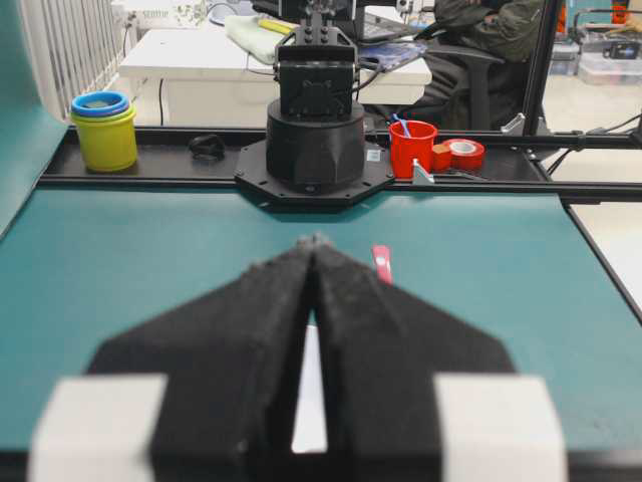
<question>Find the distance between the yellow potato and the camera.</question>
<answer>I don't see a yellow potato.</answer>
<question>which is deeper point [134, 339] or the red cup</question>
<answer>The red cup.</answer>
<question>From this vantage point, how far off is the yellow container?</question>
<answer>82.0 cm.</answer>
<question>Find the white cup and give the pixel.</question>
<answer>There isn't a white cup in this view.</answer>
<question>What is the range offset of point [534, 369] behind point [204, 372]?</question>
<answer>47.9 cm.</answer>
